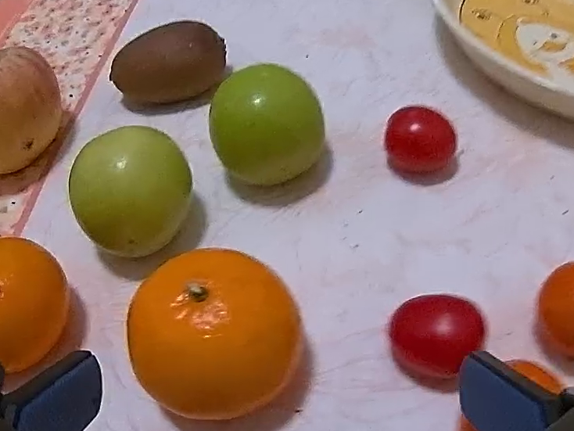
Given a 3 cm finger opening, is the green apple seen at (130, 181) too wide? yep
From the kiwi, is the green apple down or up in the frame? down
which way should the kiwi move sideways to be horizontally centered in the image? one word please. right
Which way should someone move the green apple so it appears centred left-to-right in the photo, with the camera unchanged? right
